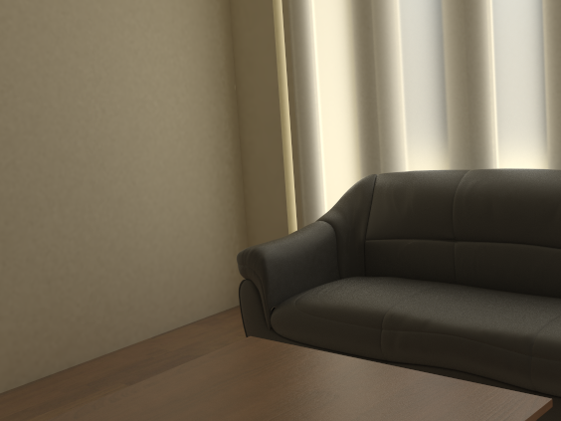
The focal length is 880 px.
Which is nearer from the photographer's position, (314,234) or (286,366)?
(286,366)

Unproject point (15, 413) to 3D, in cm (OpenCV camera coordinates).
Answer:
(-117, 90, 405)

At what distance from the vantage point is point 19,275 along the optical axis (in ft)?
14.3

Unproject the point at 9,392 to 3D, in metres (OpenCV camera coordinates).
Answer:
(-1.28, 0.86, 4.32)

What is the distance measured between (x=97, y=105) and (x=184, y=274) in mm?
1124

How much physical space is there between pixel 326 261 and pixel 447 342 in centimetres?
103

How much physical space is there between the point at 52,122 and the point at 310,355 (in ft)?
6.79

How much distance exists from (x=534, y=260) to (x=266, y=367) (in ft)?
4.53

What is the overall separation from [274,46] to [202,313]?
1615 mm

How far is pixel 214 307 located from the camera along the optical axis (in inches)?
210

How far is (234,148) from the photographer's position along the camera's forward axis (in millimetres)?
5367

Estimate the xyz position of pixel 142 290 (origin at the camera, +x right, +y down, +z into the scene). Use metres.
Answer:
(-0.75, 0.43, 4.92)

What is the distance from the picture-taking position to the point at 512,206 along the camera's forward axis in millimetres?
3765

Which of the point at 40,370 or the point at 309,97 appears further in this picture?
the point at 309,97

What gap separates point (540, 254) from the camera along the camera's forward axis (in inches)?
145

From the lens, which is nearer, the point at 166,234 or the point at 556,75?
the point at 556,75

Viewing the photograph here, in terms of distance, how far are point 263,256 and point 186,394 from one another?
127 centimetres

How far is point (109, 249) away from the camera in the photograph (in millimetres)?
4732

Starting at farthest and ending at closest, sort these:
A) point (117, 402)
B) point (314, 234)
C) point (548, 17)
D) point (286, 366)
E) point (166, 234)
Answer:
1. point (166, 234)
2. point (314, 234)
3. point (548, 17)
4. point (286, 366)
5. point (117, 402)

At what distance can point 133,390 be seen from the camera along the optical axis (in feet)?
9.36

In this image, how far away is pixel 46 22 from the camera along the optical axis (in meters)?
4.35

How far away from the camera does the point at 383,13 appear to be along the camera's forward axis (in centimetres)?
451

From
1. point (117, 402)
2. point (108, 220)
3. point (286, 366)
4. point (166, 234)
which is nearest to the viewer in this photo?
point (117, 402)
